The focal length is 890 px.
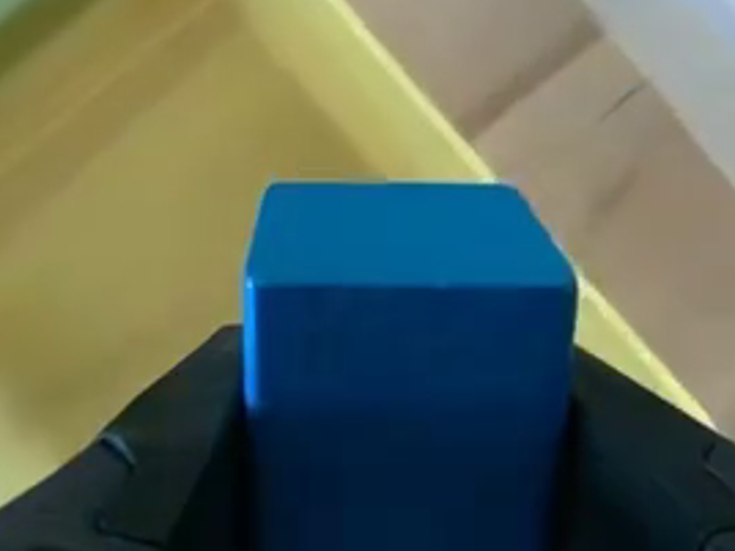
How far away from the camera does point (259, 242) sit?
8.7cm

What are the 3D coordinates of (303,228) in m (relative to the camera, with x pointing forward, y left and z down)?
(0.091, 0.007, -0.005)

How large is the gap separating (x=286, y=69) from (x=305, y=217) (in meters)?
0.13

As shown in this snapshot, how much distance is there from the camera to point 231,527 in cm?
8.3

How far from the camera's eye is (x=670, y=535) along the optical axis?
6.8 cm

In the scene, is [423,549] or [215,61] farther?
[215,61]

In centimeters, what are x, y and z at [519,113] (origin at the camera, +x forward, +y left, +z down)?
(21.9, -3.7, -4.0)

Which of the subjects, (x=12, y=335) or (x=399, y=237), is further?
(x=12, y=335)

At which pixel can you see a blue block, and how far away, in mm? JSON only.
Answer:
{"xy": [404, 376], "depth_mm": 82}

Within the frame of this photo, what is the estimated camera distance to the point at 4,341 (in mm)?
217

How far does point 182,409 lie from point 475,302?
2.8cm

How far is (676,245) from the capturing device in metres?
0.22

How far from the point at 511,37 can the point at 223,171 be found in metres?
0.08

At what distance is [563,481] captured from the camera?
0.09m

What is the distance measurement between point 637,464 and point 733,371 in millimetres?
154

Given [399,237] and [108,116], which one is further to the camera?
[108,116]

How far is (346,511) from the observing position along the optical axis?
0.09 meters

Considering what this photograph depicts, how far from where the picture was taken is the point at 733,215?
21.7 cm
